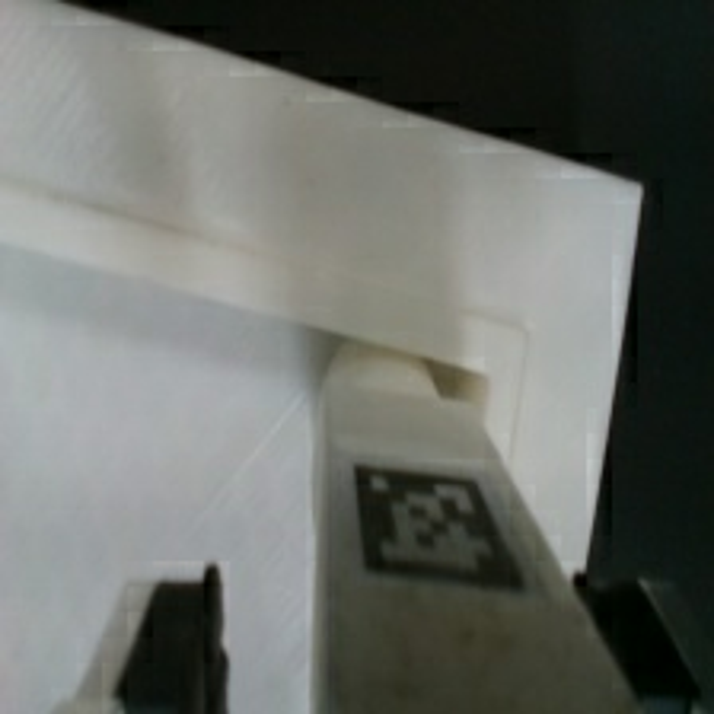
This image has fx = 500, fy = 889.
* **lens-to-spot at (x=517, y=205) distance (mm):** 105
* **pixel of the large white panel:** (x=160, y=352)
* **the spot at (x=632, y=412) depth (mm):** 141
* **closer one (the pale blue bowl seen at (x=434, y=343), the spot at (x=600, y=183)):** Not in view.
